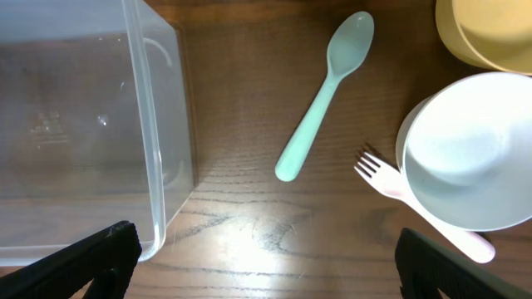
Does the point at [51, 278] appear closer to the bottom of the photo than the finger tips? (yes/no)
yes

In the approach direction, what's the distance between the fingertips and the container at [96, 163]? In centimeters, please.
17.0 centimeters

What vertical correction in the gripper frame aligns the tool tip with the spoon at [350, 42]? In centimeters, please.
up 5.8 centimeters

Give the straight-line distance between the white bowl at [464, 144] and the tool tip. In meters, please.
0.236 meters

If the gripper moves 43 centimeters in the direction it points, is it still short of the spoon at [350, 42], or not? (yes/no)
no

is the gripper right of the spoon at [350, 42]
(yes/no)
no

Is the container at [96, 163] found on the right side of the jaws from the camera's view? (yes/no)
no

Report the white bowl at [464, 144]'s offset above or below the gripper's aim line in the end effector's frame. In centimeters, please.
down 2.6 centimeters

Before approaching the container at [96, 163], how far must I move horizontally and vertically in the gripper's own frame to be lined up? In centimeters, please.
left 17.2 centimeters, down 5.7 centimeters

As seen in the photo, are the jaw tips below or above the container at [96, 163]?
below

